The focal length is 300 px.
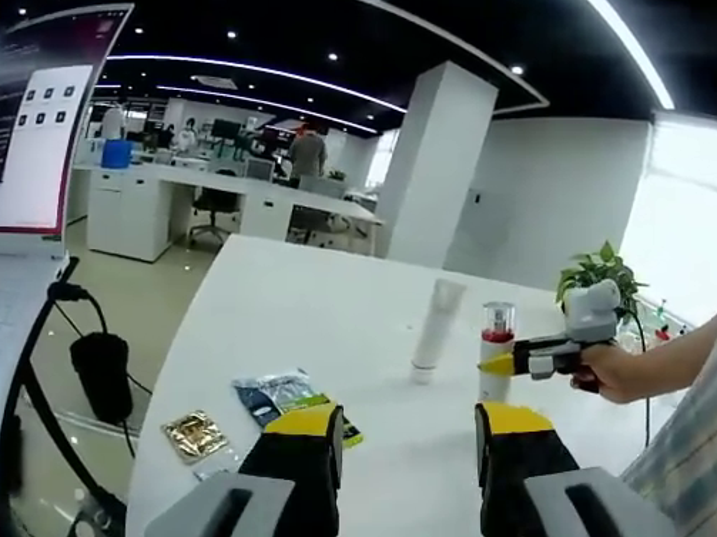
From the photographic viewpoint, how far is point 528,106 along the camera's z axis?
9.276 feet

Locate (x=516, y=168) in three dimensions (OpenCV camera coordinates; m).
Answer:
(1.866, -1.219, 3.122)

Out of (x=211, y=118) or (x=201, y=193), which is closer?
(x=201, y=193)

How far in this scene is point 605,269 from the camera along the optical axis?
34.73 inches

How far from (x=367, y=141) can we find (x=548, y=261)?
411.5cm

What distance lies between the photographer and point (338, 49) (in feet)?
10.354

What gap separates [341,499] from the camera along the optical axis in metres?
0.243

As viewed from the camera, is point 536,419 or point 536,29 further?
point 536,29

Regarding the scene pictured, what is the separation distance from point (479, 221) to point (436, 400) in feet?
11.728

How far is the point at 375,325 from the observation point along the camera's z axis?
0.657 metres

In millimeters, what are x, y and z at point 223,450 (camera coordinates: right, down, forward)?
(-156, 195, 262)

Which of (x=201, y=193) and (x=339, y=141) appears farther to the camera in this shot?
(x=339, y=141)

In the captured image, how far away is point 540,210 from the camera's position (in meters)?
2.750

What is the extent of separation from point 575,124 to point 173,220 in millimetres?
4250

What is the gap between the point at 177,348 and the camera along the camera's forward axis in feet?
1.305

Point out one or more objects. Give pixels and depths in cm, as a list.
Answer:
- standing tube [429, 329]: 46.0 cm
- table [292, 322]: 57.9 cm

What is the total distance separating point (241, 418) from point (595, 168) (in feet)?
10.593

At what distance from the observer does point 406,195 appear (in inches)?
111.29
